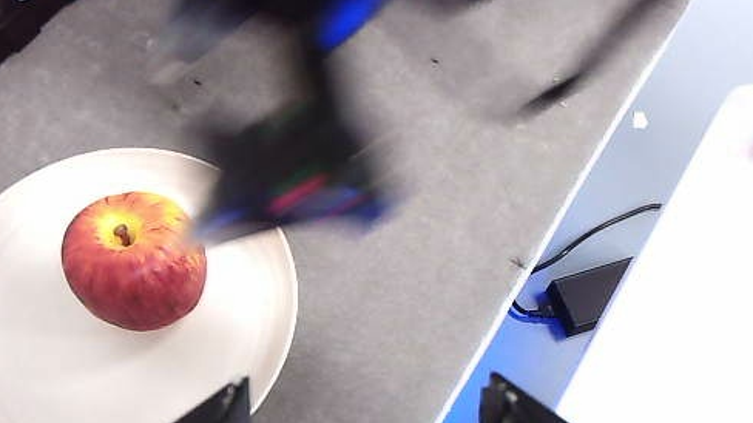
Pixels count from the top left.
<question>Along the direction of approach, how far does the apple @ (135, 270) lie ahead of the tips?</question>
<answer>19.7 centimeters.</answer>
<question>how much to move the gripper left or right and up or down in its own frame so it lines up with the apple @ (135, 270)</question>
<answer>Left 11.1 centimeters / down 5.2 centimeters.</answer>
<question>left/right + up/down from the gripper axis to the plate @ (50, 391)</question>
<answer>Left 17.6 centimeters / down 13.4 centimeters.</answer>
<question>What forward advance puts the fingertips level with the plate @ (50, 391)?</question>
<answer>22.4 centimeters.</answer>
